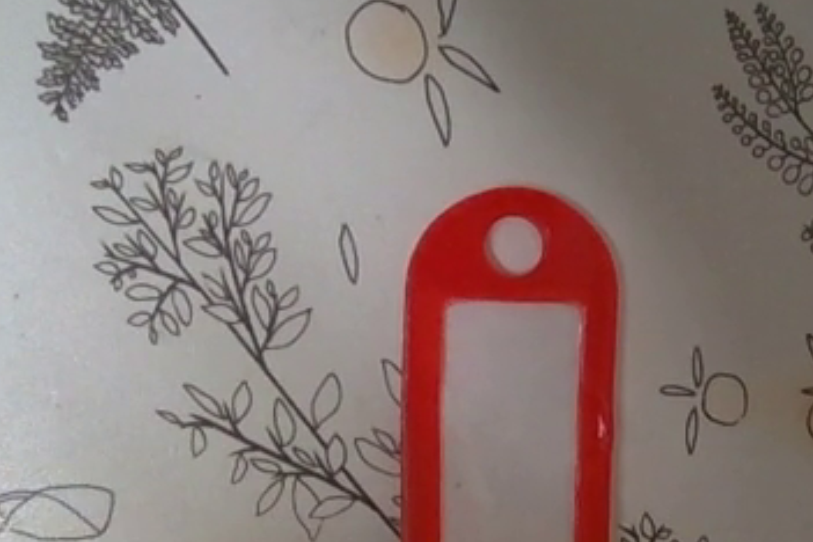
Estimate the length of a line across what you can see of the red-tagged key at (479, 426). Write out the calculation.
Real size: about 2.3 cm
Edge pixels: (404, 424), (612, 430)
Size in the image = sqrt((612 - 404)^2 + (430 - 424)^2) = 208 px
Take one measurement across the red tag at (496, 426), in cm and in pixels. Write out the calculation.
Real size: about 2.3 cm
Edge pixels: (404, 424), (612, 430)
Size in the image = sqrt((612 - 404)^2 + (430 - 424)^2) = 208 px
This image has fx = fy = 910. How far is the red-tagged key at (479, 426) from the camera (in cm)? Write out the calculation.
Distance from the camera = focal length * real size / size in the image = 910 * 2.3 / 208 = 10.1 cm
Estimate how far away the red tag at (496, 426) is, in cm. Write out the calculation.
Distance from the camera = focal length * real size / size in the image = 910 * 2.3 / 208 = 10.1 cm
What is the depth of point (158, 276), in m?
0.088
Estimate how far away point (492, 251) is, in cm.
9.3
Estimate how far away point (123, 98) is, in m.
0.086
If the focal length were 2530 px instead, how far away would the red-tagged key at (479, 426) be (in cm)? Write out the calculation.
Distance from the camera = focal length * real size / size in the image = 2530 * 2.3 / 208 = 28.0 cm
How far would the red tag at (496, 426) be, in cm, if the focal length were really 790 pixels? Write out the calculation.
Distance from the camera = focal length * real size / size in the image = 790 * 2.3 / 208 = 8.7 cm
